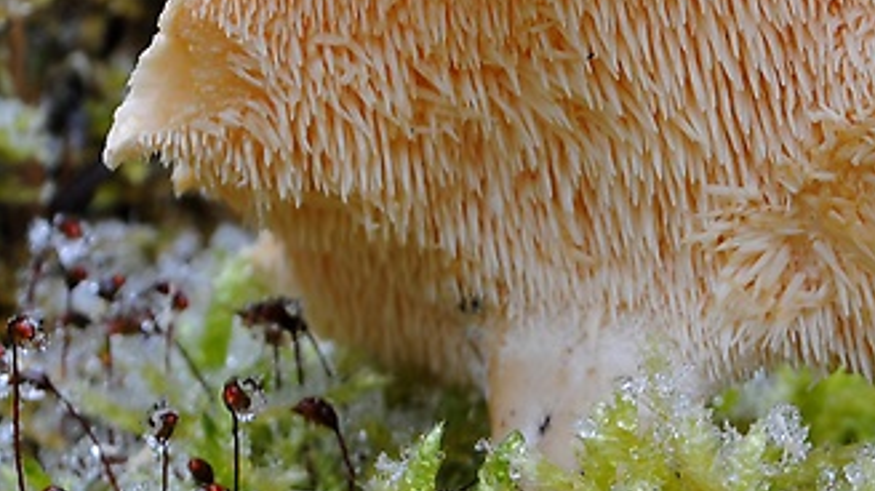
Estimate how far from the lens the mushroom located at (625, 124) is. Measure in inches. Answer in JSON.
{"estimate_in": 5.2}
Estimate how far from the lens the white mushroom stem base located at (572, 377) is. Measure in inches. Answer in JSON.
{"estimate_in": 5.4}
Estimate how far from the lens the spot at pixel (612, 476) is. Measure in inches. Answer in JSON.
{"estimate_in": 4.9}
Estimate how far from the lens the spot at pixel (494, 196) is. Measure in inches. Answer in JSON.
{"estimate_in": 5.3}
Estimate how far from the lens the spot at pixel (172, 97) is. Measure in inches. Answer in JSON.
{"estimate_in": 5.0}
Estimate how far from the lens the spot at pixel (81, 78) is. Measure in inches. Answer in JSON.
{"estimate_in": 7.3}
